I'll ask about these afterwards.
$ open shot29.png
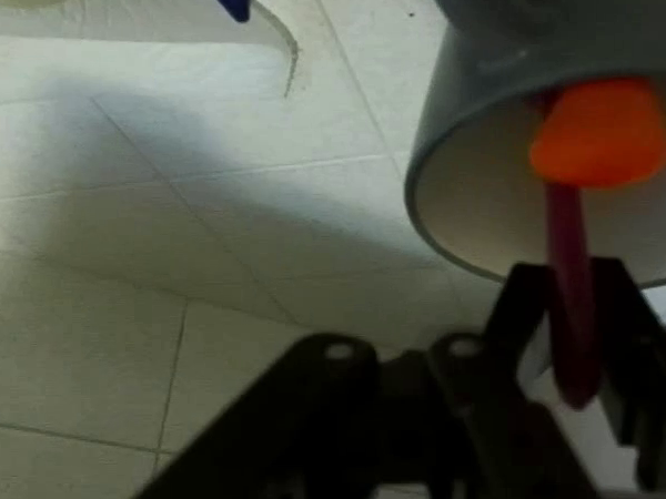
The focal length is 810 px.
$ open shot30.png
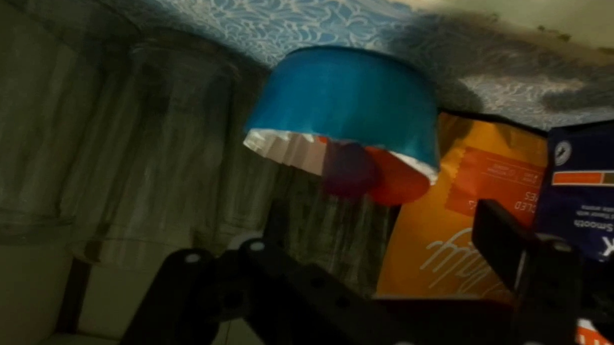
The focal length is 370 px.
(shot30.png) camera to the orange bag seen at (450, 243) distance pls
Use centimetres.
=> I'd estimate 24.9cm.
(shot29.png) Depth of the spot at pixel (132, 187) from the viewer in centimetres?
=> 39.4cm, roughly.
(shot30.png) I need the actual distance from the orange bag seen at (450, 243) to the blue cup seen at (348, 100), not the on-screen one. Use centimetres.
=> My estimate is 14.0cm.
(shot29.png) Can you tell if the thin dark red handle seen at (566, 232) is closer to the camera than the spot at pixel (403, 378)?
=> no
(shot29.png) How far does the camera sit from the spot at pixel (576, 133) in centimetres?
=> About 14.9cm from the camera.
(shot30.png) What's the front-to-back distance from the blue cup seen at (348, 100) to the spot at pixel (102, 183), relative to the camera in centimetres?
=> It's 7.3cm deeper.
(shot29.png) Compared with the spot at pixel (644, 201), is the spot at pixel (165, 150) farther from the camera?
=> yes
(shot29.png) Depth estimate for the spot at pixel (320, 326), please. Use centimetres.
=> Its depth is about 52.2cm.
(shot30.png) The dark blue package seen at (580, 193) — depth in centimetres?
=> Around 20.5cm.
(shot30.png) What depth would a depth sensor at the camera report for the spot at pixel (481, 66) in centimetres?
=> Its depth is about 17.0cm.
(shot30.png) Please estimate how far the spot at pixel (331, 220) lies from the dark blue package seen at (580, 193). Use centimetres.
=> Estimated: 20.7cm.
